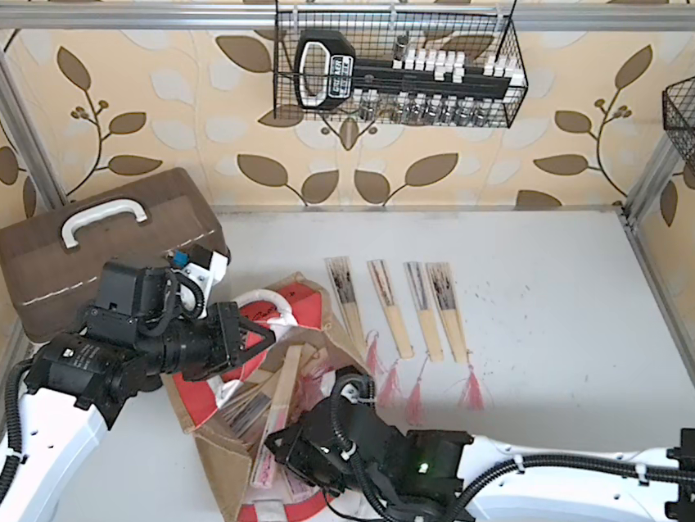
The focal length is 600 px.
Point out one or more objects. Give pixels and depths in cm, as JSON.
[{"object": "black socket set holder", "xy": [328, 74], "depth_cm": 85.3}, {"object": "brown toolbox with white handle", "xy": [59, 255], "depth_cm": 89.3}]
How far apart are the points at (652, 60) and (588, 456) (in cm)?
79.2
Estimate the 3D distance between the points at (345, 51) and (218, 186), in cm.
47.5
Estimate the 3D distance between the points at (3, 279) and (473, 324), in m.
0.751
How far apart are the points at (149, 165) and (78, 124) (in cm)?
14.8
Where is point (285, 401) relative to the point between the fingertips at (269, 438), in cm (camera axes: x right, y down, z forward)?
1.9, -4.1, 2.6
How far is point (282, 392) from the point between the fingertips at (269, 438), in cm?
6.8
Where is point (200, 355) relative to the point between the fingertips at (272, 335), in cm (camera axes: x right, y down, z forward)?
-7.0, 1.1, -9.4
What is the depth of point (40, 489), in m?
0.450
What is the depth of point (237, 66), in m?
1.015
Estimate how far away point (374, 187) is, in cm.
121.7
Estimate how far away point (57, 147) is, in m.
1.149
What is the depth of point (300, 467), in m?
0.680
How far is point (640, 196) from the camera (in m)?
1.201
